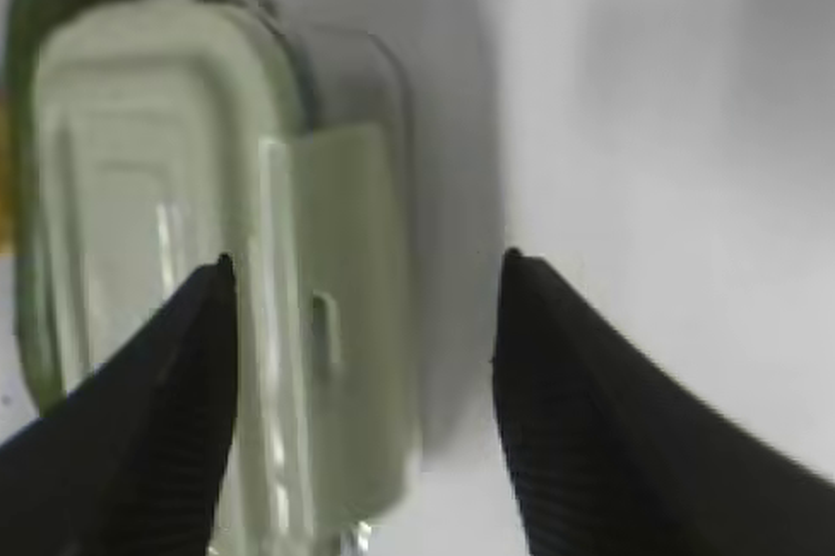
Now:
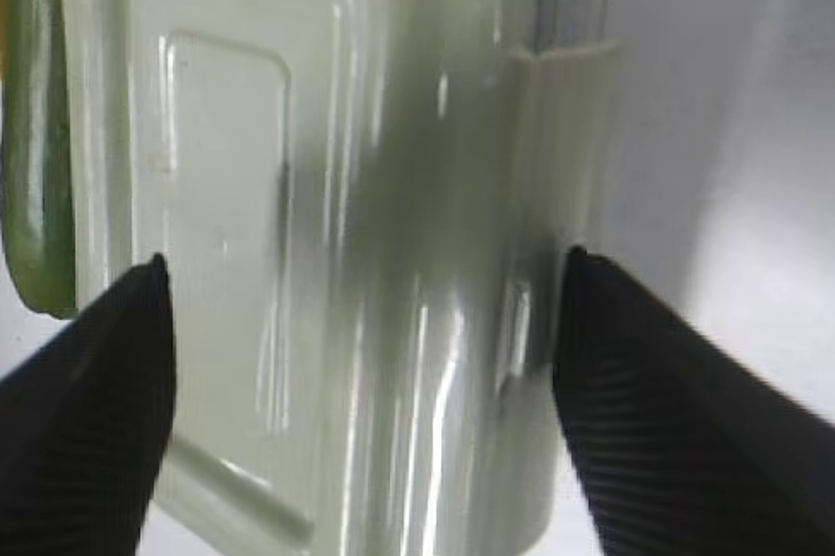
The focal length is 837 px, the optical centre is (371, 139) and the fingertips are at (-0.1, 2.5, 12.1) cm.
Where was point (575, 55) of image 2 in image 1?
[332, 137]
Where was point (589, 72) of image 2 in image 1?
[345, 148]
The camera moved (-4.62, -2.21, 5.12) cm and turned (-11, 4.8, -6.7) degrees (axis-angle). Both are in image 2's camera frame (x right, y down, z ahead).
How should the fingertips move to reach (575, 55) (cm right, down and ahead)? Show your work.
In image 1: (332, 137)
Lens distortion: small
Without the rotation = (332, 137) rotated by (11, -4.8, 6.7) degrees = (270, -35)
Disparity in x = 270 - 575 = -305 px
Pixels from centre = 270 - 371 = -101 px
Depth = (focal length · move right - pixels from centre · move ahead) / disparity = (837 · (-4.62) - (-101) · 5.12) / (-305) = (-3866.94 - (-517.12)) / (-305) = -3349.82 / (-305) = 11.0 cm
Right of the camera = (x - centre x) · depth / focal length = (575 - 371) · 11.0 / 837 = 2.7 cm
Down from the camera = (y - centre y) · depth / focal length = (55 - 139) · 11.0 / 837 = -1.1 cm
Offset = (right, down, depth) - fingertips = (2.7, -1.1, 11.0) - (-0.1, 2.5, 12.1) = (2.8, -3.6, -1.1) cm
Between the fingers? no
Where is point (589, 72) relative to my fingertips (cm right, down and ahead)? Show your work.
In image 1: (345, 148)
Lens distortion: small
Without the rotation = (345, 148) rotated by (11, -4.8, 6.7) degrees = (282, -22)
Disparity in x = 282 - 589 = -307 px
Pixels from centre = 282 - 371 = -89 px
Depth = (focal length · move right - pixels from centre · move ahead) / disparity = (837 · (-4.62) - (-89) · 5.12) / (-307) = (-3866.94 - (-455.68)) / (-307) = -3411.26 / (-307) = 11.1 cm
Right of the camera = (x - centre x) · depth / focal length = (589 - 371) · 11.1 / 837 = 2.9 cm
Down from the camera = (y - centre y) · depth / focal length = (72 - 139) · 11.1 / 837 = -0.9 cm
Offset = (right, down, depth) - fingertips = (2.9, -0.9, 11.1) - (-0.1, 2.5, 12.1) = (3.0, -3.4, -1.0) cm
Between the fingers? no
